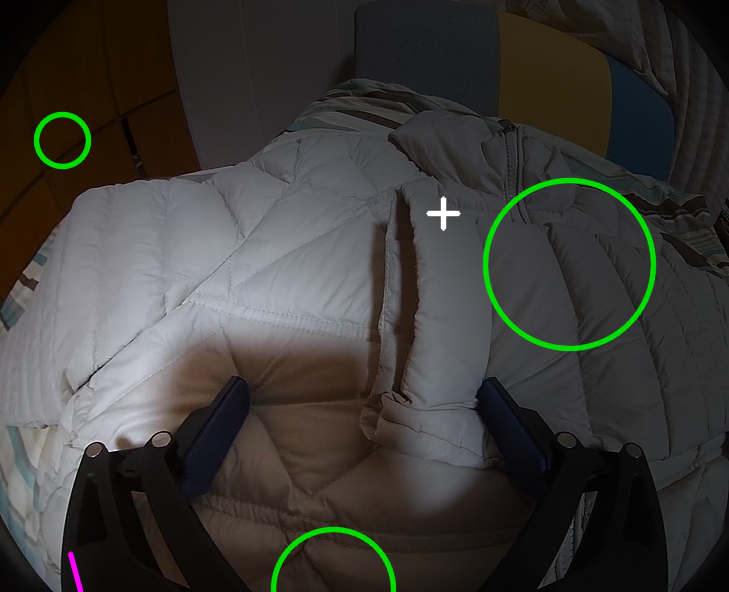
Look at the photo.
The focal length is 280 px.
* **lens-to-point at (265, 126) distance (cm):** 101.2
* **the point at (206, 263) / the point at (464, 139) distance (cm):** 17.8
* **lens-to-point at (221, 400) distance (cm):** 8.0
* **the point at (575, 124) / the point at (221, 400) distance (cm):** 91.7
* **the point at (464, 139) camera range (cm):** 16.3
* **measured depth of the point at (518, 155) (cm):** 15.5
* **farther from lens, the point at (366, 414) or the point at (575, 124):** point at (575, 124)
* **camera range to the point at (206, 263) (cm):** 11.2
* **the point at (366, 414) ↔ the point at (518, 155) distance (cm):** 18.7
